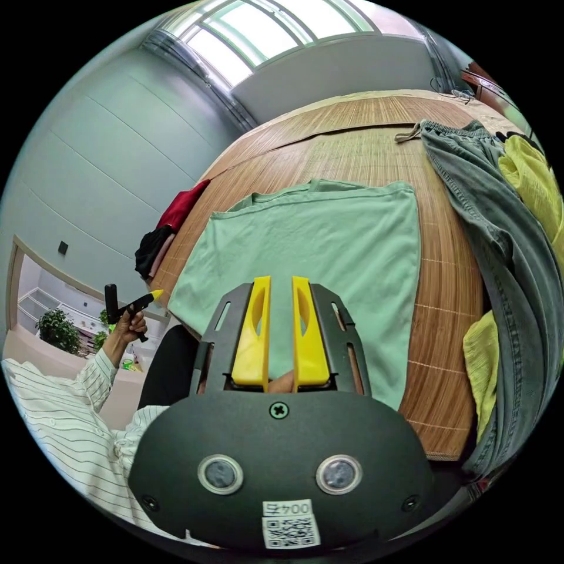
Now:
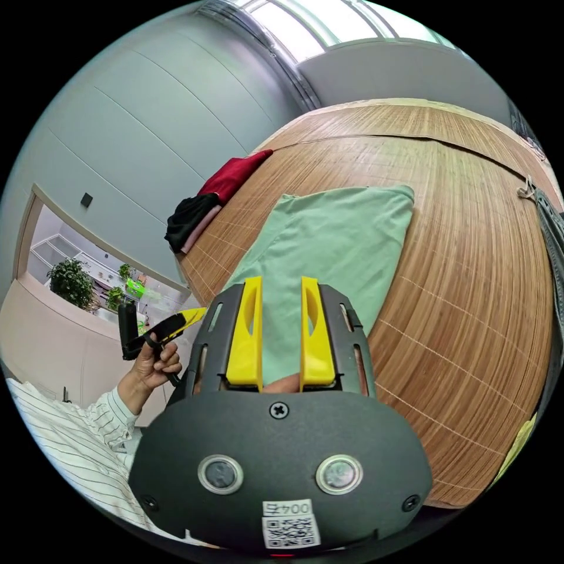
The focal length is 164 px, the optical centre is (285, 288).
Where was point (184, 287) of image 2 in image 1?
[162, 316]
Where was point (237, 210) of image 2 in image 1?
[187, 233]
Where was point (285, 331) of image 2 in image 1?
[204, 295]
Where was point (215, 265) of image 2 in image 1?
[171, 276]
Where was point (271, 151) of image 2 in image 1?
[209, 180]
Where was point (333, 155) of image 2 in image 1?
[246, 172]
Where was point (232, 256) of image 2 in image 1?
[180, 265]
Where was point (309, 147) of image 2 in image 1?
[233, 170]
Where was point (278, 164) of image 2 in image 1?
[212, 190]
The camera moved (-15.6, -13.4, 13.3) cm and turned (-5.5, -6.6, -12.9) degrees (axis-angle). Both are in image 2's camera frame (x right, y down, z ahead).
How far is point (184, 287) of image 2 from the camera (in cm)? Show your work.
In image 1: (162, 316)
Lens distortion: too large to triangulate
Depth by eye ~ 171.3 cm
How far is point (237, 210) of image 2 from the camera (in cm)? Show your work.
In image 1: (187, 233)
Lens distortion: too large to triangulate
Depth by eye ~ 61.3 cm
